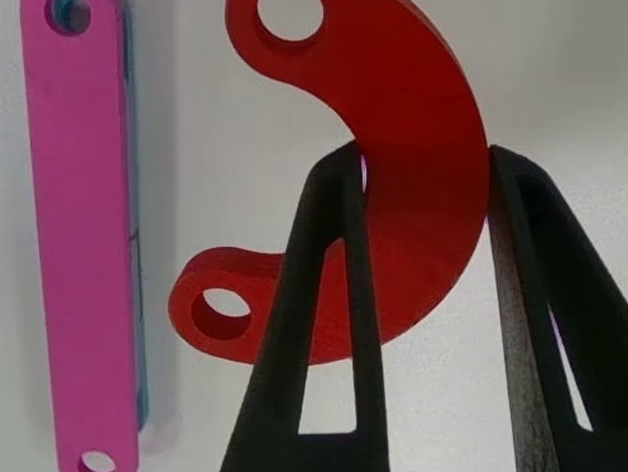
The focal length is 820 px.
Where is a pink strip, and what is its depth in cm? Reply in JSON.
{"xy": [71, 61], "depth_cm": 16.8}
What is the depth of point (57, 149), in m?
0.175
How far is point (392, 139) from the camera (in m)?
0.127
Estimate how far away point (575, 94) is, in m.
0.181
